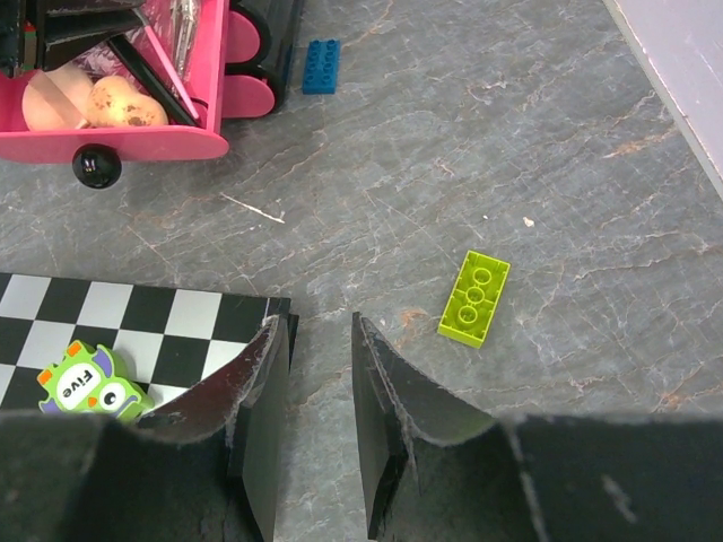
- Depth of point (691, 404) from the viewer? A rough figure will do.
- 34 centimeters
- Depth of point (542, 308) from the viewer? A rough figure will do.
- 37 centimeters
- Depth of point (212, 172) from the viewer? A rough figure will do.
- 44 centimeters
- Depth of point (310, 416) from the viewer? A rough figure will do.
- 35 centimeters
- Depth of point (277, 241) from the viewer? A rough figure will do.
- 41 centimeters
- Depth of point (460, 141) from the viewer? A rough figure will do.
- 44 centimeters
